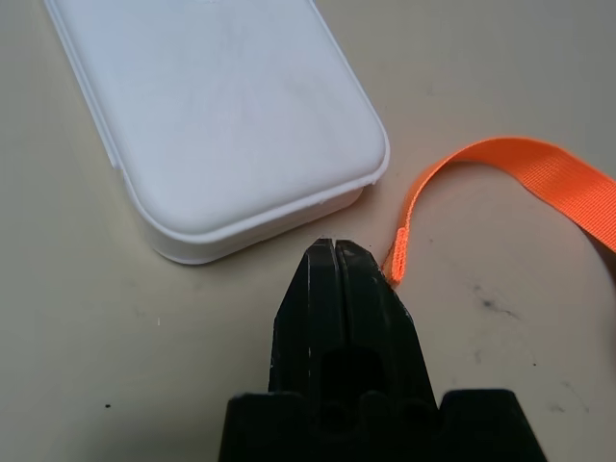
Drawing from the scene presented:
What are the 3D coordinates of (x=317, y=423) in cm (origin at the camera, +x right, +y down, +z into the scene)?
(0.2, 3.1, 6.0)

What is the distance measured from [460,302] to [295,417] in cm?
13.1

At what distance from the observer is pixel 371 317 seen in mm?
85

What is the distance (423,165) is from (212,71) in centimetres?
10.8

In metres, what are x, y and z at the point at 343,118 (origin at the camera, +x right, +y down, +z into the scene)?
(0.016, -0.043, 0.147)

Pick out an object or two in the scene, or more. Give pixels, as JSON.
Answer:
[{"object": "orange strap", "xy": [520, 173]}]

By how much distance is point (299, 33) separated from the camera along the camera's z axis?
15.7cm

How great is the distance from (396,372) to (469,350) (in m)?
0.11

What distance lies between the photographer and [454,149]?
0.640 feet

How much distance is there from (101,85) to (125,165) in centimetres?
3.2

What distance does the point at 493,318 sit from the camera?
17.1cm

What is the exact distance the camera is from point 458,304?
17.0cm

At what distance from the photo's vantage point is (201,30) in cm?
14.6

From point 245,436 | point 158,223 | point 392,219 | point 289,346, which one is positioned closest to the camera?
point 245,436

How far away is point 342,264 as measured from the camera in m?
0.10

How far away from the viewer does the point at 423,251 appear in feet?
0.57

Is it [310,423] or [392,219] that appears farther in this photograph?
[392,219]

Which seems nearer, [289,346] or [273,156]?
[289,346]
